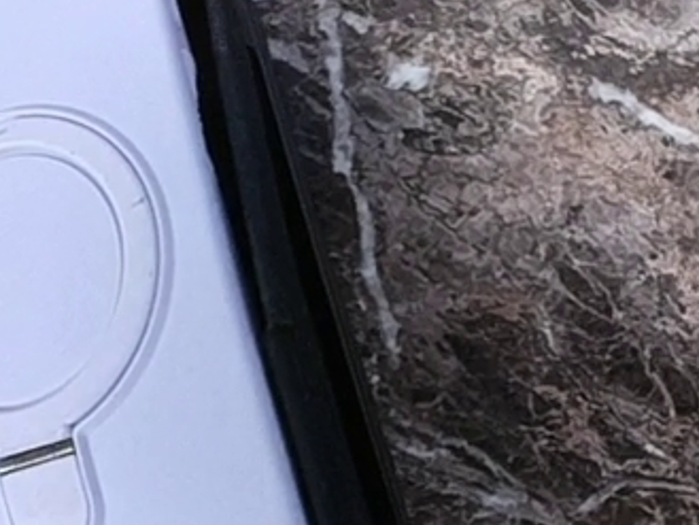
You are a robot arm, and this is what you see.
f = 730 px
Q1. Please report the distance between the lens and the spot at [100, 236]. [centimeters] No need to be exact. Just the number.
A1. 11

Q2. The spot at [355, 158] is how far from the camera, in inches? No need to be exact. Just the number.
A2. 6

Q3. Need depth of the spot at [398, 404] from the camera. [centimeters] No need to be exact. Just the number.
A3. 15

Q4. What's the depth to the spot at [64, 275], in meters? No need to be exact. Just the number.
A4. 0.11

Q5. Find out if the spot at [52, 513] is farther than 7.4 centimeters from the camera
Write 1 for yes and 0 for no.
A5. 1

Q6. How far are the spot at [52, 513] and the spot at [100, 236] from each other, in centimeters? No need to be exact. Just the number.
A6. 4

